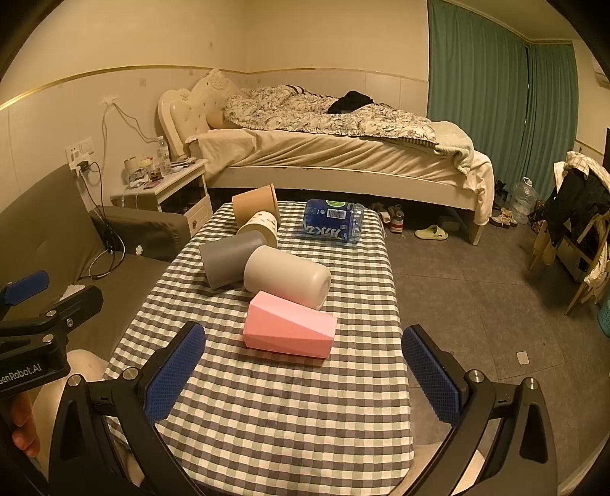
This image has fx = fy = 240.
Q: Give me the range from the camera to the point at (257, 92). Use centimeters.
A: 162.1 centimeters
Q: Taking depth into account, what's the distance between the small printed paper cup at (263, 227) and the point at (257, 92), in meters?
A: 1.866 meters
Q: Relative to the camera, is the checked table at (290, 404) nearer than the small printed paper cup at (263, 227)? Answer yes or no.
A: Yes
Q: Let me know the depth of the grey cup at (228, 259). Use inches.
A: 12.9 inches
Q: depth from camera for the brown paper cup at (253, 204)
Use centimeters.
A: 44.7 centimeters
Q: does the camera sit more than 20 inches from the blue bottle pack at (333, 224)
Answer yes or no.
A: No
